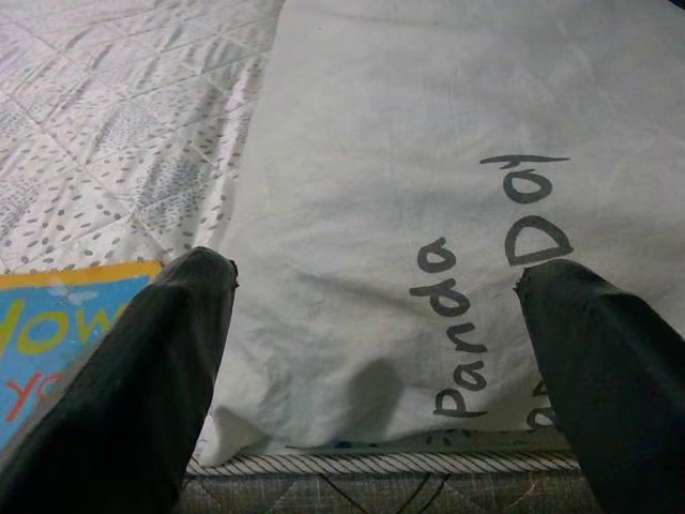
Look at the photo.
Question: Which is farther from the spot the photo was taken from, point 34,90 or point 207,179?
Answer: point 34,90

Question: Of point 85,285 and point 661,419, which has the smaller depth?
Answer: point 661,419

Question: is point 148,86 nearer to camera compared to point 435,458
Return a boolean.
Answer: false

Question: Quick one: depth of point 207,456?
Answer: 24.6 centimeters

